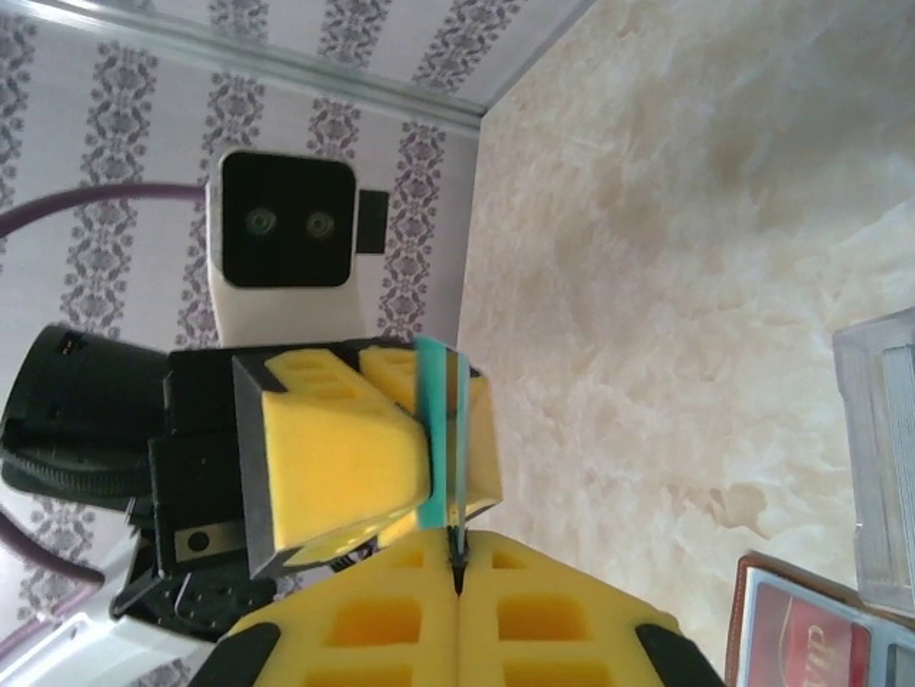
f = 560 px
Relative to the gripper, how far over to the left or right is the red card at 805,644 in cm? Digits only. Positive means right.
+16.2
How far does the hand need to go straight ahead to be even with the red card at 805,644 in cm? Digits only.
10.4
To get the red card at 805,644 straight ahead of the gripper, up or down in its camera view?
down
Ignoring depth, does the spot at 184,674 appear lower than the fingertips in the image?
yes
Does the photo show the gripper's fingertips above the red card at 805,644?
yes
